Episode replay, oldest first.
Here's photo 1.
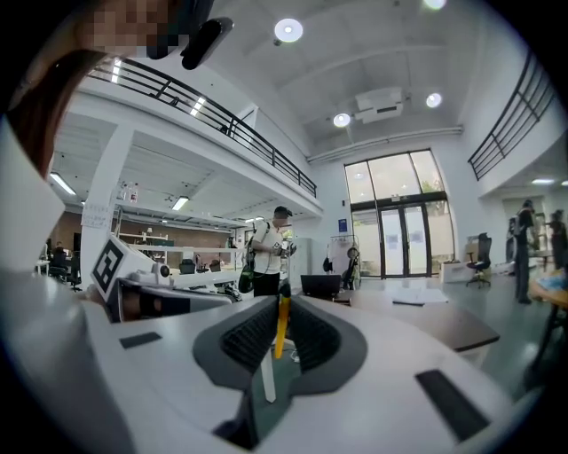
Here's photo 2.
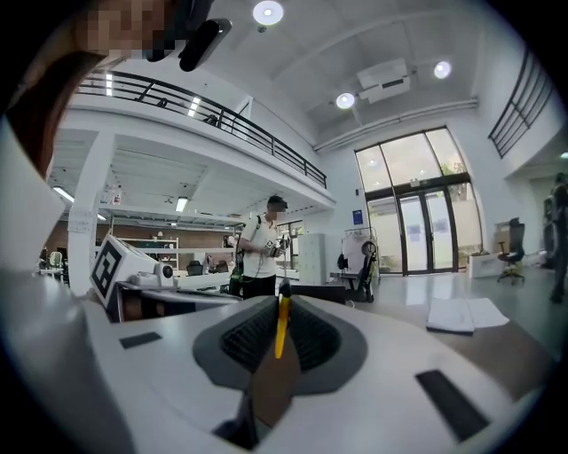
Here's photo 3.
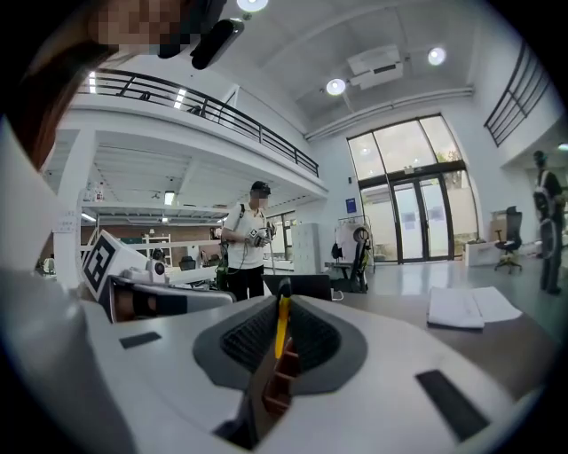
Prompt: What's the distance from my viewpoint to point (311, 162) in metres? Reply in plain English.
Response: It's roughly 3.88 meters from the lens.

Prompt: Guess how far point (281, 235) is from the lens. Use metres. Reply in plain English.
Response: Its depth is about 5.26 meters.

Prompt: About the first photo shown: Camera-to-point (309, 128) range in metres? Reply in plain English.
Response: Somewhere near 4.19 meters.

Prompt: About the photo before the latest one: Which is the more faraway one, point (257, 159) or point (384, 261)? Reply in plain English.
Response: Point (384, 261) sits farther back.

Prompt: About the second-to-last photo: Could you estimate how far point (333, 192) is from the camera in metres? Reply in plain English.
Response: 4.18 meters or so.

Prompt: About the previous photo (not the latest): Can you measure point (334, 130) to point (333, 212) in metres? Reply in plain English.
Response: Just about 3.06 meters.

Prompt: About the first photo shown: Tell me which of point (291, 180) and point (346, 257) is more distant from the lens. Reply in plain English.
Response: The more distant is point (346, 257).

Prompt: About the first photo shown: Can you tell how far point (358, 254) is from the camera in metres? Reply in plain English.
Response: Roughly 1.78 meters.

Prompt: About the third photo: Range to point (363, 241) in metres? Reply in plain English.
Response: Roughly 1.25 meters.

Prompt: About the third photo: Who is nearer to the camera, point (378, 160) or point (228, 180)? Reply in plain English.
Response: Point (228, 180) is nearer the lens.

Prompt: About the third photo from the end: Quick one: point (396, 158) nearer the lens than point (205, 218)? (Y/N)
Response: N.

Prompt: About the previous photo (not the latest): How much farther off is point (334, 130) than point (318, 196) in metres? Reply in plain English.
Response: My estimate is 0.78 meters.

